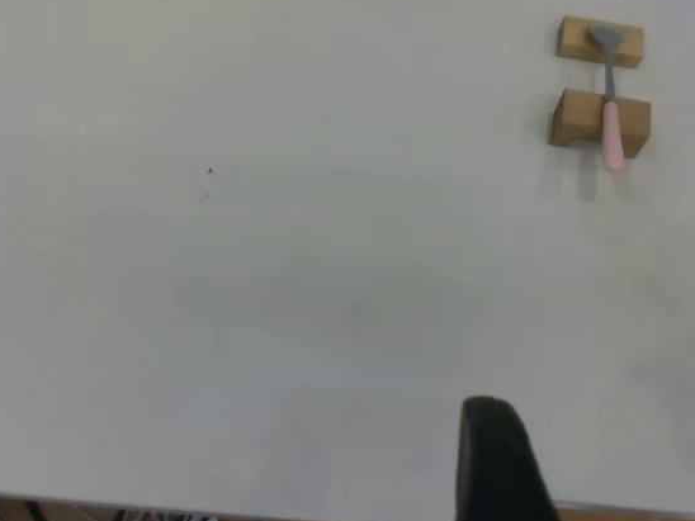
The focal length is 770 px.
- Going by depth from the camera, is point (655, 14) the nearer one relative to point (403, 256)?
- No
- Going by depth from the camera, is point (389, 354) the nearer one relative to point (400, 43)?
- Yes
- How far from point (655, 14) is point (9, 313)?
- 52.2cm
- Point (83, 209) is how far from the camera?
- 52.9cm
